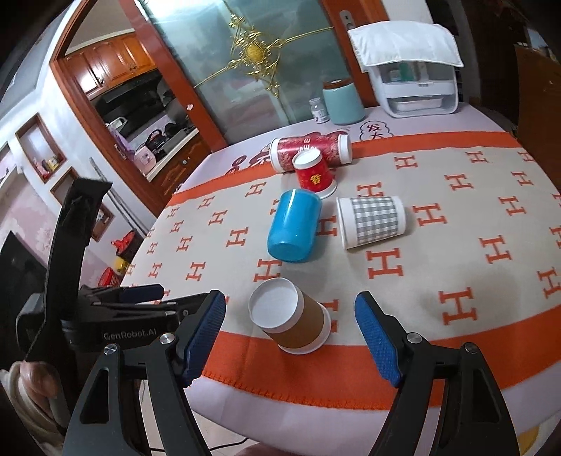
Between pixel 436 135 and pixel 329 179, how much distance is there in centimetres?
34.5

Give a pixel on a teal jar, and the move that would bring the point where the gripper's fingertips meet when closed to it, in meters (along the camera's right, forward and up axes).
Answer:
[342, 101], offset (0.163, 0.427, 0.471)

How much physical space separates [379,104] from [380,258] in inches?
24.13

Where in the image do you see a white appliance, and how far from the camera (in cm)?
[417,84], 41.5 cm

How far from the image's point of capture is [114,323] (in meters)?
0.093

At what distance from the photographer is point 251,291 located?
349 mm

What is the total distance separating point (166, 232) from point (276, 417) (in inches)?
24.97

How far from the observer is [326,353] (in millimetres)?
241

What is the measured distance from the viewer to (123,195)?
4.537 ft

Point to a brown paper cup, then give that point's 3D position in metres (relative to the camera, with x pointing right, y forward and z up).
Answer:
(292, 323), at (0.003, 0.199, -0.079)

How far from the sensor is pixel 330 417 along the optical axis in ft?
0.609

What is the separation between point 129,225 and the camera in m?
1.477

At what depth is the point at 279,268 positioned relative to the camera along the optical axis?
0.356 m

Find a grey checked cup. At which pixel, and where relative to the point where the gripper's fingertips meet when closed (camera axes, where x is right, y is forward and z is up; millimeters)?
[373, 221], offset (111, 141, 63)

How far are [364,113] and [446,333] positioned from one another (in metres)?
0.679

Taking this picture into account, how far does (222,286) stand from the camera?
1.248 feet

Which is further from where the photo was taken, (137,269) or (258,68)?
(258,68)

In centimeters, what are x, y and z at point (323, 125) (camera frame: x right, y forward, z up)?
(12.1, 68.3, 41.3)

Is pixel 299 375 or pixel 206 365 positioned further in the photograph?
pixel 206 365

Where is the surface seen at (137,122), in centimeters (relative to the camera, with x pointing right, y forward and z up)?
(-171.0, 169.4, 133.6)

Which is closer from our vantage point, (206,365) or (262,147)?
(206,365)

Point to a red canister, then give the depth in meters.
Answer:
(310, 150), 0.401 meters

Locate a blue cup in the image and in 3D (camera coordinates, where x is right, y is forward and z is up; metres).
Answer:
(295,226), at (0.008, 0.320, 0.023)
